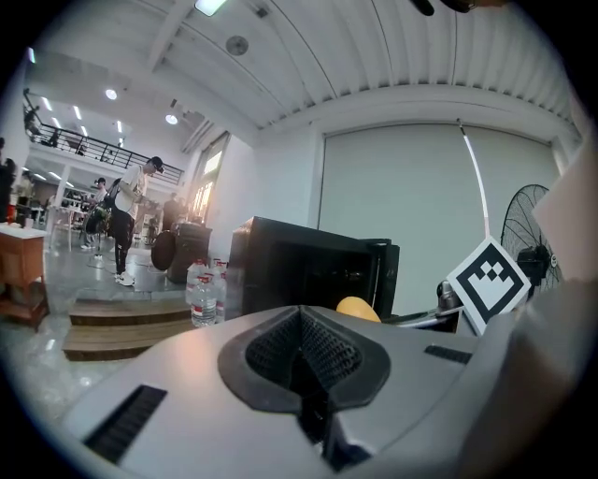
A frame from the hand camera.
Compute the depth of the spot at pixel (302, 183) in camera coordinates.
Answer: 1.67 m
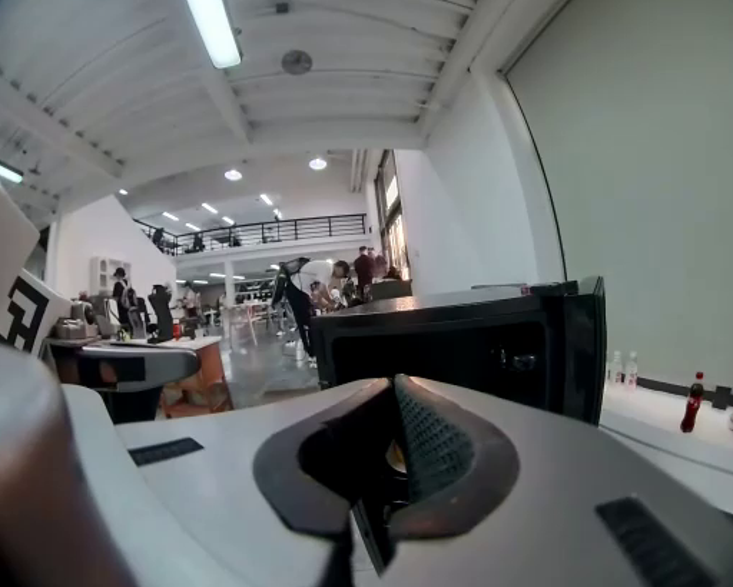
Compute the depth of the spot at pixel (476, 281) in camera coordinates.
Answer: 1.79 m
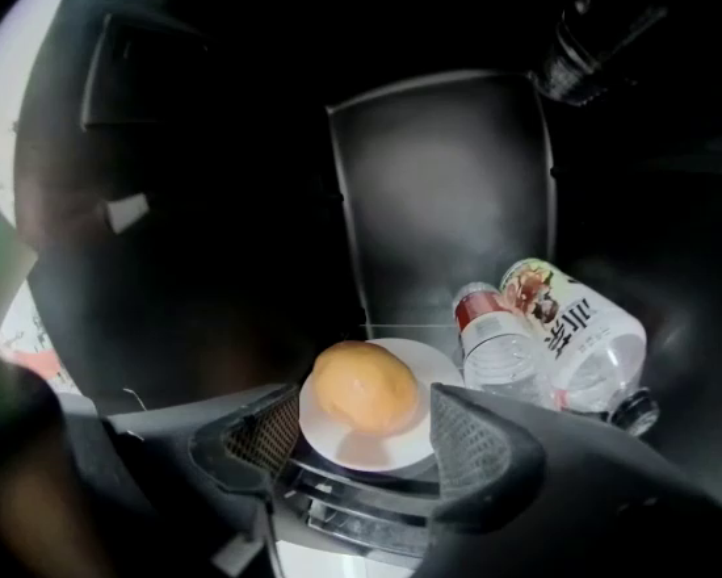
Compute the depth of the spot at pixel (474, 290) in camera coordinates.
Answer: 0.21 m
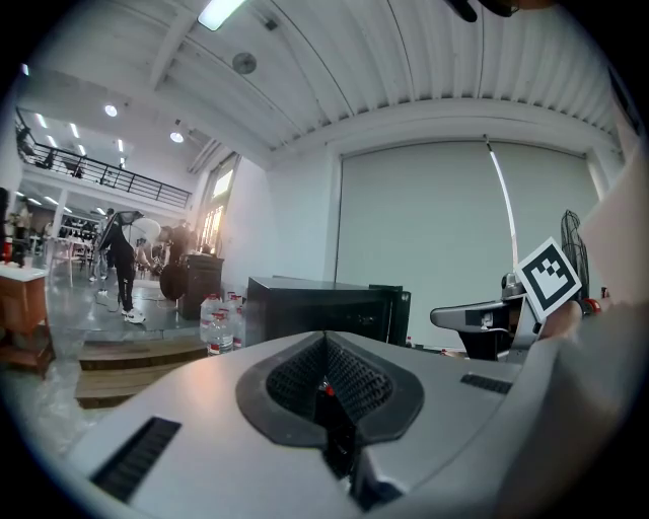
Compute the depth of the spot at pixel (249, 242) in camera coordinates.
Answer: 2.36 m
